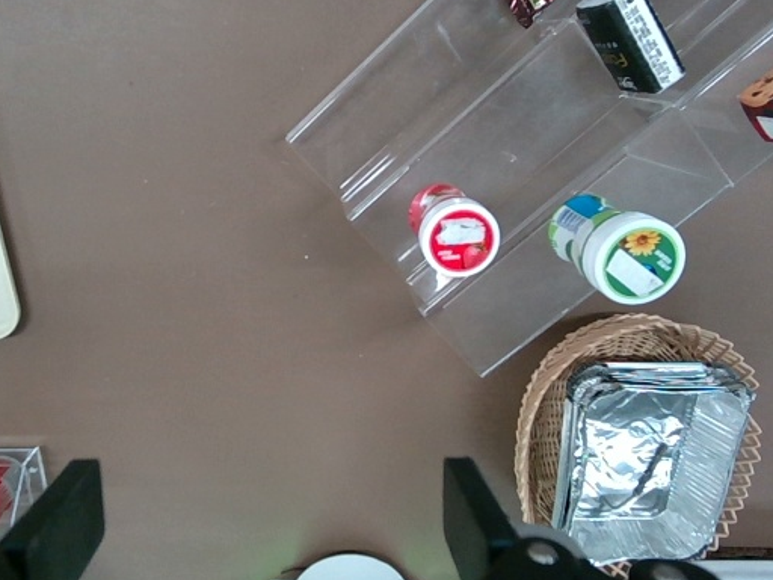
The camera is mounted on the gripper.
Pick the item nearer the photo's left edge: the red-lidded bottle at pixel (455, 230) or the green gum at pixel (621, 249)? Answer: the red-lidded bottle
If things can only be pushed leftward in the camera's view, which of the red-lidded bottle at pixel (455, 230) or the green gum at pixel (621, 249) should be pushed to widen the gap between them? Answer: the red-lidded bottle
